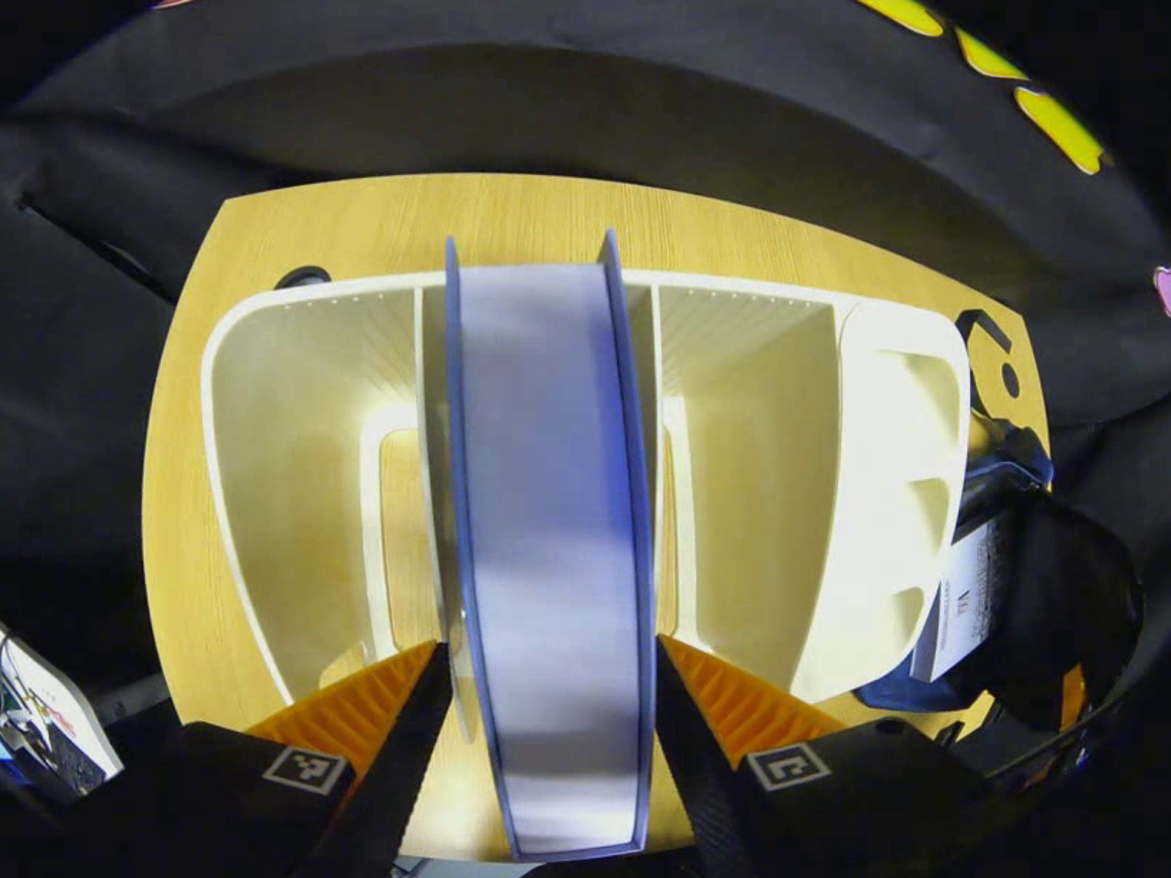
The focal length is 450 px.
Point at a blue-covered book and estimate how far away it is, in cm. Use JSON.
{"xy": [551, 560], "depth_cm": 11.5}
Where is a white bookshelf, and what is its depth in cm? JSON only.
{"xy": [762, 515], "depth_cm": 22.2}
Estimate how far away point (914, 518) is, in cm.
17.2
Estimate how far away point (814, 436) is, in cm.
17.3
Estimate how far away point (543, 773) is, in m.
0.11
